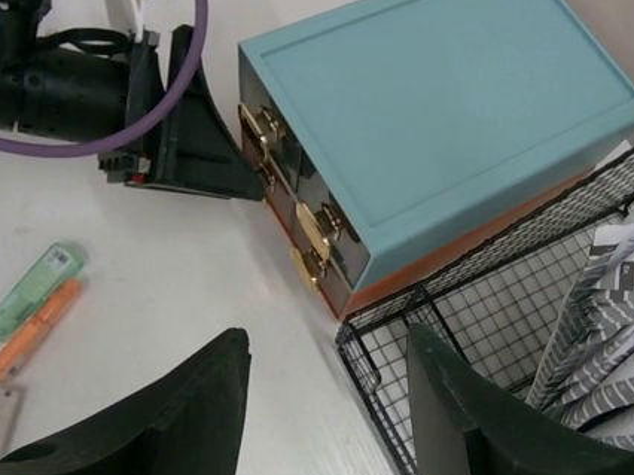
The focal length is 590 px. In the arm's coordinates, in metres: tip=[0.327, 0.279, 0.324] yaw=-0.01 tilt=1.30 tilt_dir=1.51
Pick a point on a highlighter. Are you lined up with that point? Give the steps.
Highlighter: at (29, 337)
Going straight down, the gripper lands at: (269, 460)
Gap right in the picture: about -0.170 m
Gap up in the picture: about 0.077 m
Picture right, in the arm's axes = (cos(yaw), sin(yaw)) = (cos(-0.01), sin(-0.01)) = (1.000, -0.010)
Picture up, in the arm's axes = (-sin(yaw), cos(yaw)) = (0.010, 1.000)
Move = gap right * picture right + gap up * picture up = -0.170 * (1.000, -0.010) + 0.077 * (0.010, 1.000) = (-0.169, 0.079) m
New position = tip + move = (0.327, 0.279) + (-0.169, 0.079) = (0.158, 0.358) m
Distance to move = sqrt((-0.169)^2 + 0.079^2) = 0.187 m
Lined up (within 0.02 m)? 0.187 >= 0.02, so no
